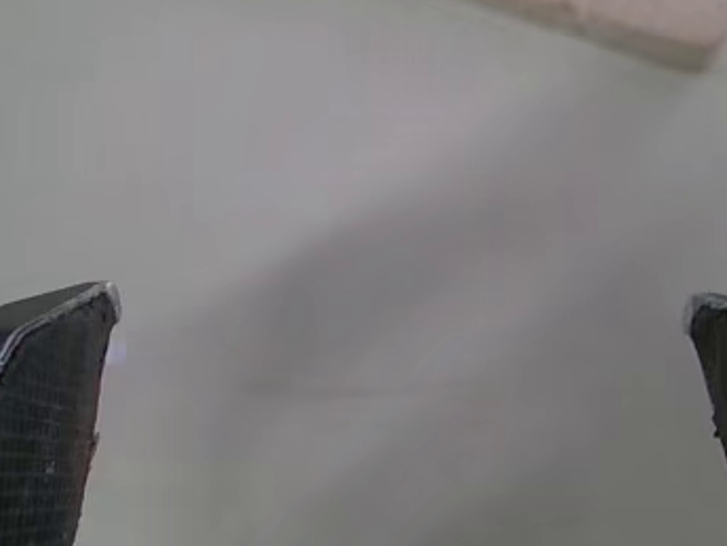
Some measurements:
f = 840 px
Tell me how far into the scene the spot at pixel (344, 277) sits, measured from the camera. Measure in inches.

The scene depth at the spot at pixel (344, 277) is 6.3 inches.

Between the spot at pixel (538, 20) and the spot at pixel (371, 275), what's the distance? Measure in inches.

A string stretched from the spot at pixel (538, 20) to the spot at pixel (371, 275) would measure 2.7 inches.

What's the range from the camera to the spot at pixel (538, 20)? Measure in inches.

The camera's distance to the spot at pixel (538, 20) comes out to 7.1 inches.

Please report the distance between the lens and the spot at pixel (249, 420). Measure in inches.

The spot at pixel (249, 420) appears at a camera distance of 5.8 inches.

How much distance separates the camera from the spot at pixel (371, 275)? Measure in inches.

From where the picture was taken, the spot at pixel (371, 275) is about 6.3 inches away.

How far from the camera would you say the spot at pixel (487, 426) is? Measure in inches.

From where the picture was taken, the spot at pixel (487, 426) is about 5.5 inches away.

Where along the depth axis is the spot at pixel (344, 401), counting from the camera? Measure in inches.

From the viewpoint of this photo, the spot at pixel (344, 401) is 5.8 inches away.

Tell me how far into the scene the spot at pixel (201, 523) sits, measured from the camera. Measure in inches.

The spot at pixel (201, 523) is at a depth of 5.5 inches.

